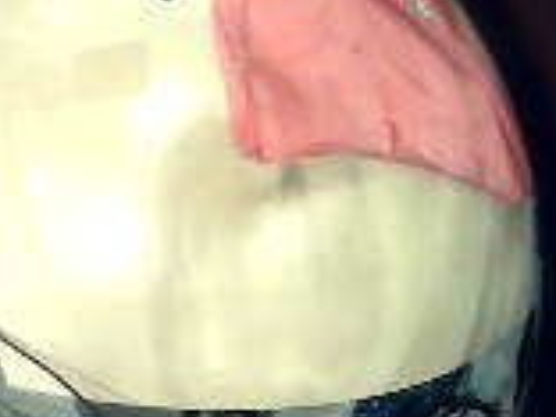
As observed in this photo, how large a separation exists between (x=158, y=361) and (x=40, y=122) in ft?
0.874

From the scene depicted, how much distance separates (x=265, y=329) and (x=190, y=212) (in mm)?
132

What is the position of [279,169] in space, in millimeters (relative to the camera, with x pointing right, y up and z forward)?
(2, 31, 245)

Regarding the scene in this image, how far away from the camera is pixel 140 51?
198mm

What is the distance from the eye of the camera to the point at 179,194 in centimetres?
21.9

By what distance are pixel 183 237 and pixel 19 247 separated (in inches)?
6.52

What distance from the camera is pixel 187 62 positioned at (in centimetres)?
21.1

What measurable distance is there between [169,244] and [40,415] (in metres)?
1.686

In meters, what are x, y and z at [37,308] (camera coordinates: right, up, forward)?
(-0.229, -0.101, 0.184)

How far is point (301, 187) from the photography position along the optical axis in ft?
0.828

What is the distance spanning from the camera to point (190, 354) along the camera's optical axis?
0.244 m

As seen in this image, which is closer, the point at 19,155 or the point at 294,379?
the point at 19,155

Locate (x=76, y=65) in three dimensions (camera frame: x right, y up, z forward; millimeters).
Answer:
(-140, 133, 180)

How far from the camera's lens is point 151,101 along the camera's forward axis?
20.4 centimetres

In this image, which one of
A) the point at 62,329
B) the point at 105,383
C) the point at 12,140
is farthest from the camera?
the point at 105,383

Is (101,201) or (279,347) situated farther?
(279,347)

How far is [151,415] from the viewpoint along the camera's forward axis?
1.336 ft

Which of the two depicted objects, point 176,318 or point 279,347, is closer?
point 176,318

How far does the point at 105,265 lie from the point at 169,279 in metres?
0.061

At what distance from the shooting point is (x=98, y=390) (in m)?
0.219

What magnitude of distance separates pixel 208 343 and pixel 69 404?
140.5 cm

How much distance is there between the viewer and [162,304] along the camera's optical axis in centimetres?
22.7

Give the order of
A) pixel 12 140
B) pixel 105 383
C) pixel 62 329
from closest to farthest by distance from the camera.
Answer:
pixel 12 140, pixel 62 329, pixel 105 383
